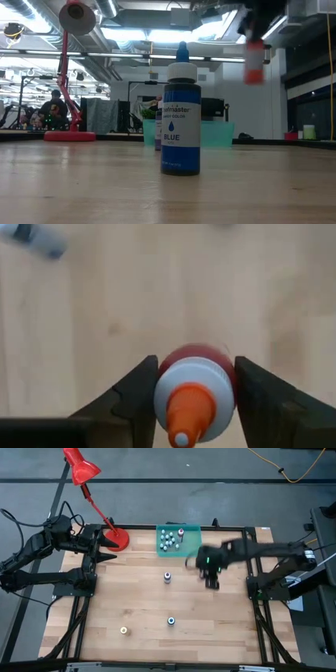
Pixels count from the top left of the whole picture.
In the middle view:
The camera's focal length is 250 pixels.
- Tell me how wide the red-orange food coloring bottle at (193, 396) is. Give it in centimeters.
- 2.6 cm
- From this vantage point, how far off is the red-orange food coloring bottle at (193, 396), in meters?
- 0.077 m
